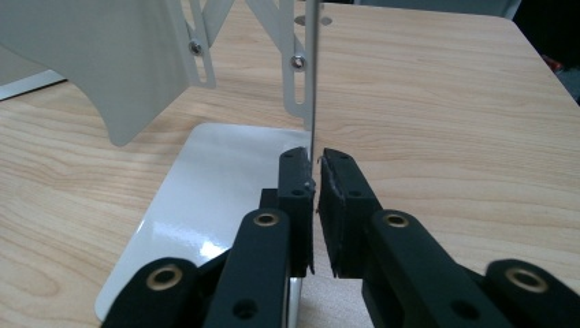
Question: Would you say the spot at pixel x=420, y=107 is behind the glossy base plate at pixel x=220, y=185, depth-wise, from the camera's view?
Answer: yes

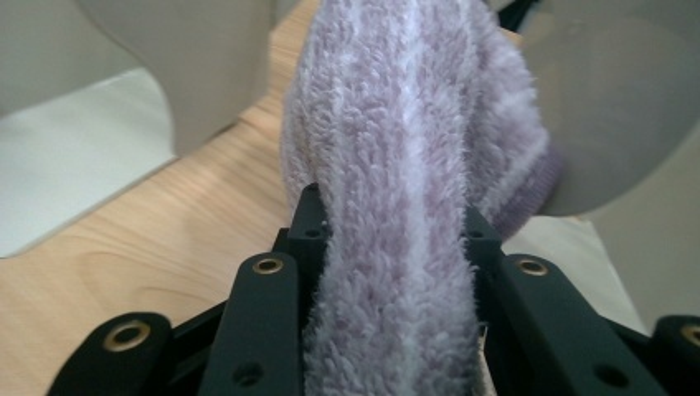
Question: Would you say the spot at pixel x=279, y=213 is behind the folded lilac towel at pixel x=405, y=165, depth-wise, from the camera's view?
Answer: yes

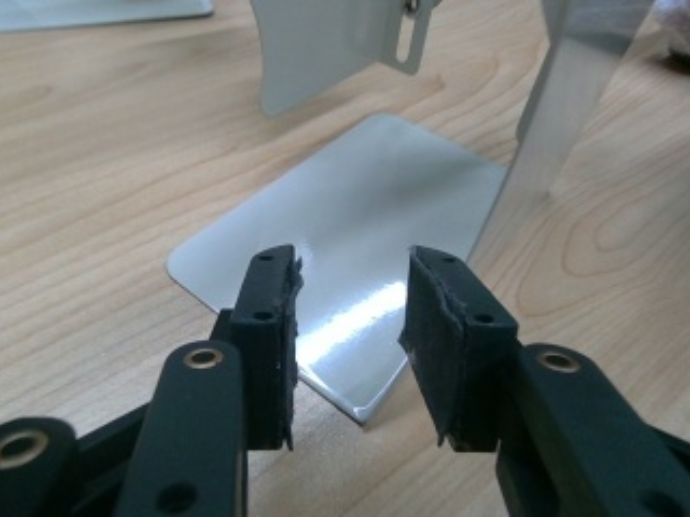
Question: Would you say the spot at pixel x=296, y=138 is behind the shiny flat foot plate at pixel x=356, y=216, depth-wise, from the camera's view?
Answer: yes

